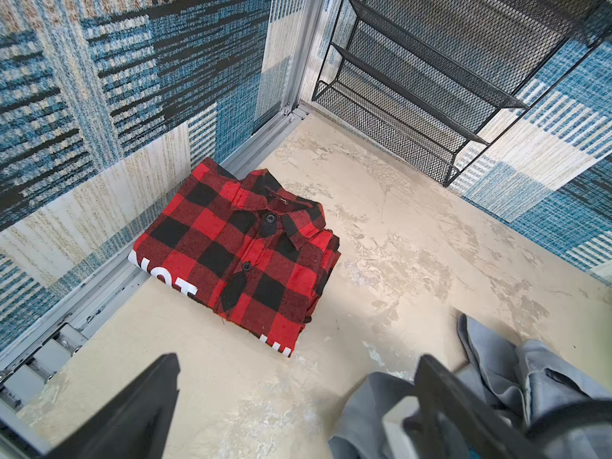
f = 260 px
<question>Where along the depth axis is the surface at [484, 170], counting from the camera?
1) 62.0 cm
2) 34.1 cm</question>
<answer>1</answer>
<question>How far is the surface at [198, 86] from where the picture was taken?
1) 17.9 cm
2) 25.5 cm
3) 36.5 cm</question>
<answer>3</answer>
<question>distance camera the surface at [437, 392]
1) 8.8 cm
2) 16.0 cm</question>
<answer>1</answer>
